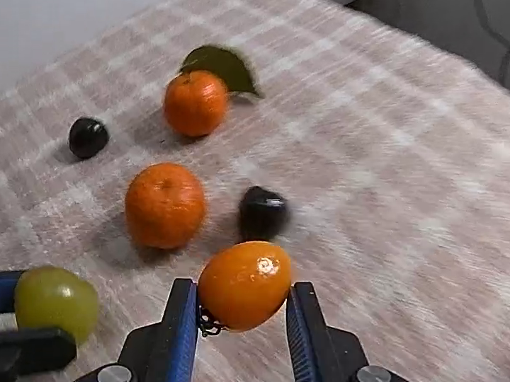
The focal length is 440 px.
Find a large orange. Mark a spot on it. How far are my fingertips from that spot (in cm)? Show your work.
Where the fingertips would meet: pixel (239, 303), depth ~ 12.9 cm
Large orange: pixel (165, 204), depth ~ 18.6 cm
Ahead = object depth - fingertip depth = 18.6 - 12.9 = 5.7 cm
Right of the fingertips ~ -3.2 cm
Down from the fingertips ~ -2.7 cm
Distance = sqrt(ahead**2 + right**2 + down**2) = sqrt(5.7**2 + (-3.2)**2 + (-2.7)**2) = 7.1 cm
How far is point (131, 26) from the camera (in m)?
0.345
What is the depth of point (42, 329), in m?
0.129
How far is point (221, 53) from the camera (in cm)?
24.6
